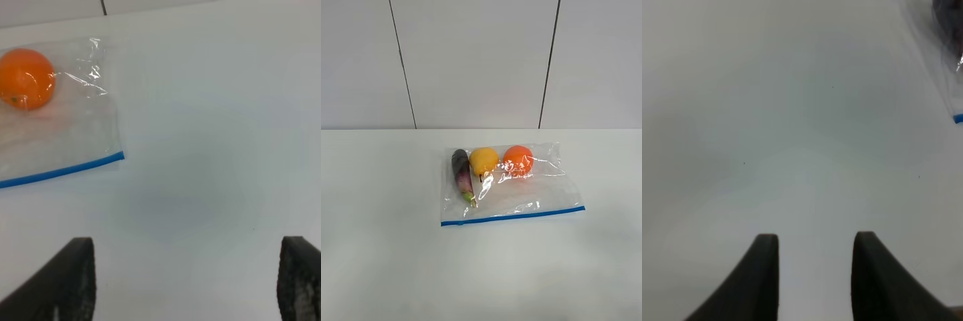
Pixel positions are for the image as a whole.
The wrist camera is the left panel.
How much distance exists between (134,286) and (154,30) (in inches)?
15.77

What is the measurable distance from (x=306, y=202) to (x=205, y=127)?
0.488ft

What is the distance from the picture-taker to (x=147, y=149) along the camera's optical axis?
47.1cm

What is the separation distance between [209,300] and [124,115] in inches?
9.97

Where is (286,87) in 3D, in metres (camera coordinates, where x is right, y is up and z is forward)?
(0.158, 0.092, 0.511)

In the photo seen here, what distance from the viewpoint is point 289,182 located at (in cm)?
41.9

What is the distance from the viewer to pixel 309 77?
0.518m

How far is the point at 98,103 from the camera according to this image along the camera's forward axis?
0.530 meters

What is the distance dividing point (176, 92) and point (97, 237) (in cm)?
22.1

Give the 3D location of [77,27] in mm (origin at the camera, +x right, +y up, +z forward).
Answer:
(-129, 208, 649)

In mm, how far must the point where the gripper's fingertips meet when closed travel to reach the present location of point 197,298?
251

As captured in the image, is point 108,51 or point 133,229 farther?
point 108,51

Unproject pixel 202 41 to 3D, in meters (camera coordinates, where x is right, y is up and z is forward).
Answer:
(0.062, 0.172, 0.590)

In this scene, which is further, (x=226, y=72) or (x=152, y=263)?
(x=226, y=72)

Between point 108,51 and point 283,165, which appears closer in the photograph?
point 283,165

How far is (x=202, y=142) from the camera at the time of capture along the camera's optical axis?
0.468 m

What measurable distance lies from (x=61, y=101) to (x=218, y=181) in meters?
0.242

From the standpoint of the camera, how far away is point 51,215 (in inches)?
16.86

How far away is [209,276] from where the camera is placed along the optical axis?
1.196 ft

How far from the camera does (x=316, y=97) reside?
0.493 meters

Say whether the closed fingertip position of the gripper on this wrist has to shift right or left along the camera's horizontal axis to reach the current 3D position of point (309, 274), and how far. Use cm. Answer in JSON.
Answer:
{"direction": "right", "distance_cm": 2.8}

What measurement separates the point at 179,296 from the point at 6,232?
190 millimetres

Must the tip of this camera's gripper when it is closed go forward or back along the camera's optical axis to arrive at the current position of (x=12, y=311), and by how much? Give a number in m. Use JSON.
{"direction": "back", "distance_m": 0.039}

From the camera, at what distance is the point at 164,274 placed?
0.371 m

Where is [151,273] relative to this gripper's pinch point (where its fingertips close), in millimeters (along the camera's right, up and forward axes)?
(-15, -73, 253)
